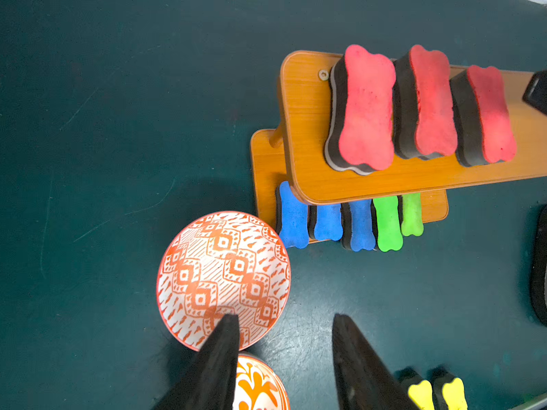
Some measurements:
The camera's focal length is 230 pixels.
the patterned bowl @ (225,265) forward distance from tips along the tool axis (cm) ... 12.8
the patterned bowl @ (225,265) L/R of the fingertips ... left
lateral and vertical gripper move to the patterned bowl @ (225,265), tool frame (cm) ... left 6.6; down 8.4
